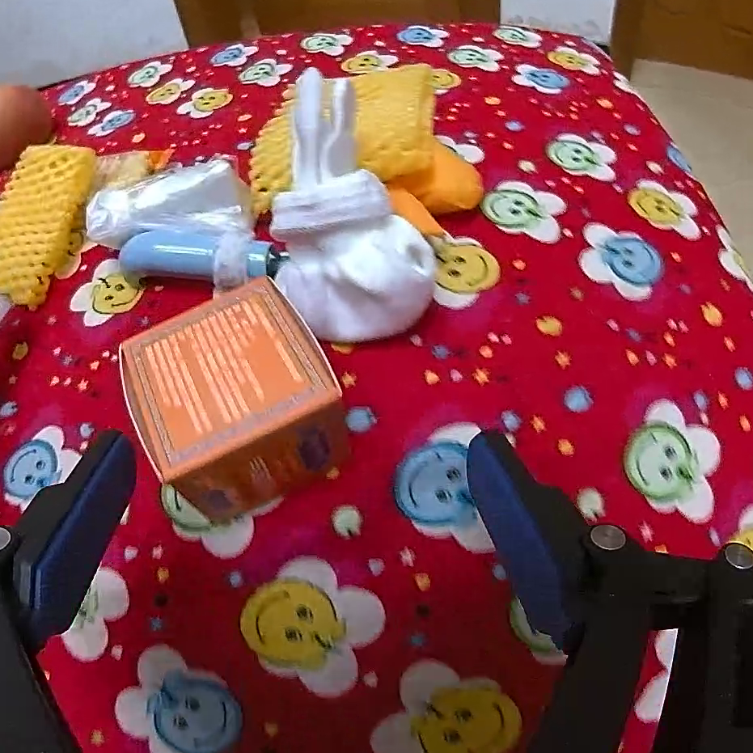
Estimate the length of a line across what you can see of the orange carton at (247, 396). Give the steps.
True size ≈ 4.9 cm
Edge pixels: (144, 449), (326, 357)
Size in the image = √((326 − 144)² + (449 − 357)²) = 204 px
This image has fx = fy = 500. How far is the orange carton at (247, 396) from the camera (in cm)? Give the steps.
Distance from the camera = focal length × true size ÷ size in the image = 500 × 4.9 ÷ 204 = 12.0 cm
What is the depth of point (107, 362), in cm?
18.5
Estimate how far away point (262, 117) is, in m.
0.278
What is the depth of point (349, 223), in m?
0.146
